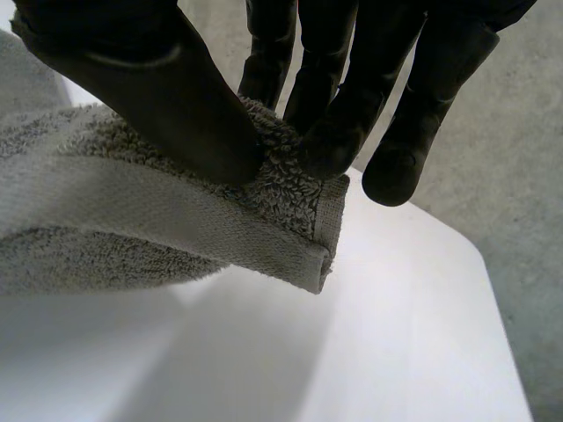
Looking at this photo, what's the depth of the spot at pixel (493, 326), in centimeters? Roughly is fine. Return JSON. Answer: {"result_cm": 41}
I need to know if the spot at pixel (404, 185) is closer than 5 centimeters to the camera. Return JSON. Answer: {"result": false}
The spot at pixel (506, 213) is it farther from camera than the spot at pixel (260, 94)? Return JSON. Answer: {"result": true}
